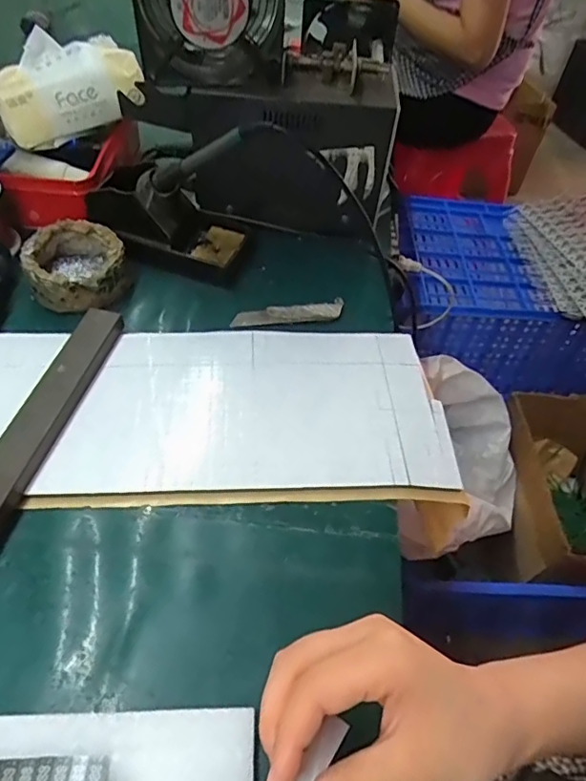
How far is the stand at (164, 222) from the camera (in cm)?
51.1
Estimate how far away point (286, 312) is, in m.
0.484
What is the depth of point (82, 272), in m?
0.463
